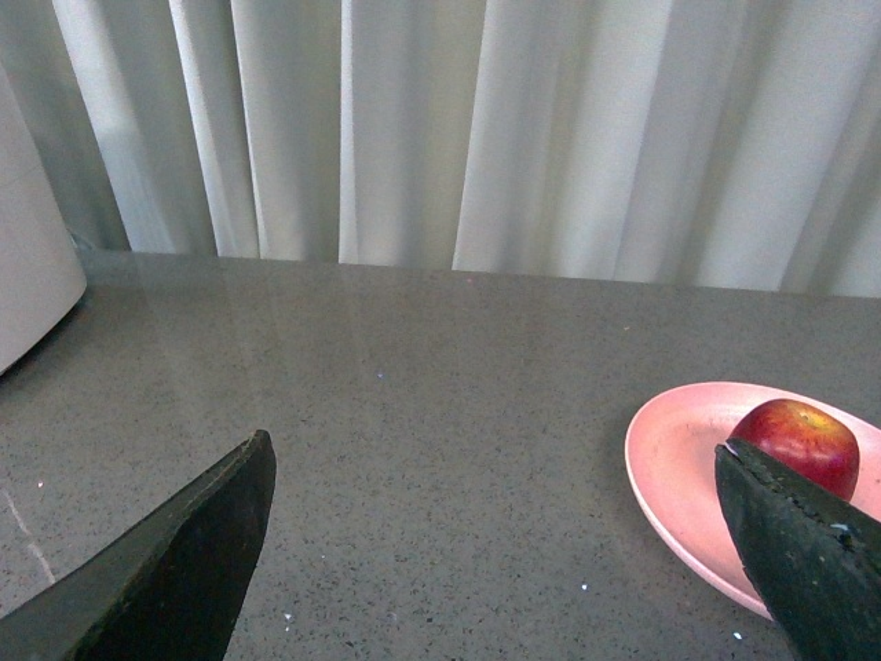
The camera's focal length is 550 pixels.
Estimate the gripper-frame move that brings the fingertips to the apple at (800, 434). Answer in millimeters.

right: 227 mm, then down: 162 mm, then forward: 199 mm

